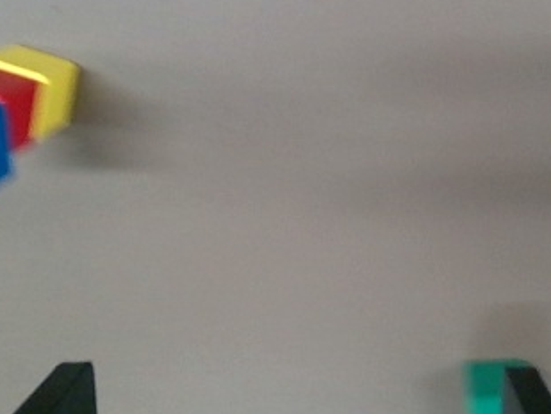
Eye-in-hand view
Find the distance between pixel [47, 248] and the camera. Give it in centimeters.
The camera is 59.9 centimeters from pixel [47, 248].

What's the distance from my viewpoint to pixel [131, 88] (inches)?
Roughly 20.9 inches.

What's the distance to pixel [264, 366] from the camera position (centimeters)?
Close to 61.0 centimeters.

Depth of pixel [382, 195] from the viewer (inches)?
I'd estimate 21.0 inches.

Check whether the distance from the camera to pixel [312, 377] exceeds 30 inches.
Nope.

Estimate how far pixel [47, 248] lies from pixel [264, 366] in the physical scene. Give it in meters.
0.206 meters or so.

